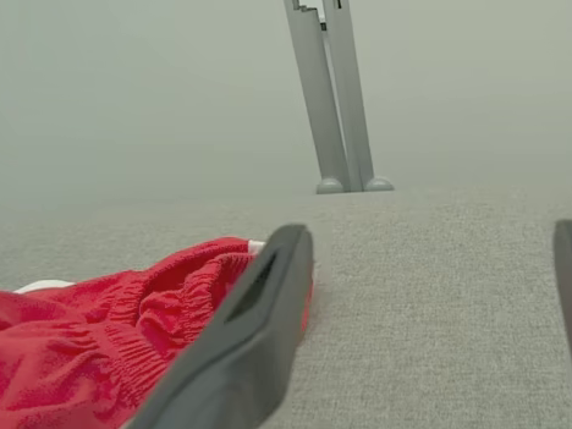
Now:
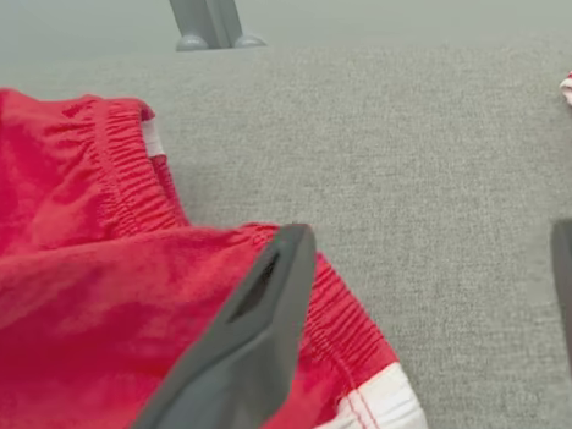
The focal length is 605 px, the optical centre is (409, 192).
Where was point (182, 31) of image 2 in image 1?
[323, 176]
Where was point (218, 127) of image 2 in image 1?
[411, 251]
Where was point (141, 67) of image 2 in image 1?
[333, 206]
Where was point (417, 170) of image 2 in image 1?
out of view
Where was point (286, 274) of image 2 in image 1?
on the gripper
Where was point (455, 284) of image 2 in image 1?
out of view
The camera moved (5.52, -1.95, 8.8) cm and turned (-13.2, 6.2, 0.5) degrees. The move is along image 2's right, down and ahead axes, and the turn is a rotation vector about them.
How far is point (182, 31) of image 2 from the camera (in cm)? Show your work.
Same point in image 1: (323, 176)
Lens distortion: small
Corrected for the turn = (323, 176) rotated by (13.2, -6.2, -0.5) degrees = (250, 32)
Parallax in x = 250 - 182 = 68 px
Pixels from centre = 250 - 409 = -159 px
Depth = (focal length * move right - pixels from centre * move ahead) / parallax = (605 * 5.52 - (-159) * 8.8) / 68 = (3339.6 - (-1399.2)) / 68 = 4738.8 / 68 = 69.7 cm
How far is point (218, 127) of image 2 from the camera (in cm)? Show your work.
Same point in image 1: (411, 251)
Lens distortion: small
Corrected for the turn = (411, 251) rotated by (13.2, -6.2, -0.5) degrees = (345, 111)
Parallax in x = 345 - 218 = 127 px
Pixels from centre = 345 - 409 = -64 px
Depth = (focal length * move right - pixels from centre * move ahead) / parallax = (605 * 5.52 - (-64) * 8.8) / 127 = (3339.6 - (-563.2)) / 127 = 3902.8 / 127 = 30.7 cm
